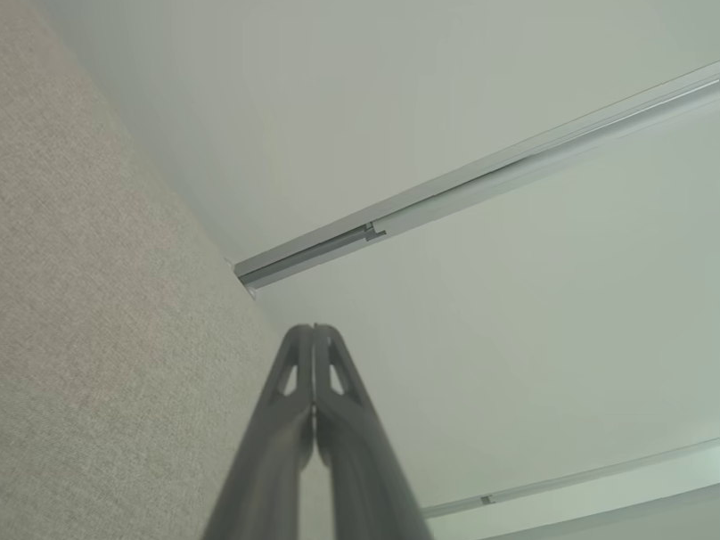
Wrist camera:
What is the true 3D distance from point (332,135) to point (463,133), in m? A rough figure will do.
Answer:
Estimated: 0.19 metres.
Say the depth of point (323,261). Answer in m. A rough figure will do.
Answer:
Roughly 0.77 metres from the viewpoint.
Which sits further from the lens, point (477,161) or point (30,513)?
Answer:
Point (477,161) lies farther out.
quick check: point (12,275) or point (463,133) closer to cam?
Answer:
Point (12,275), it seems.
From the camera, how far is point (332,135), in m? A rough figure will do.
Answer:
I'd estimate 0.64 metres.
Need depth of point (706,435) from the camera. Answer in m. A rough figure will do.
Answer:
Somewhere near 1.17 metres.
Work out how far point (706,435) is from point (12,275). Answer in m. A rough figure will do.
Answer:
They're about 1.52 metres apart.
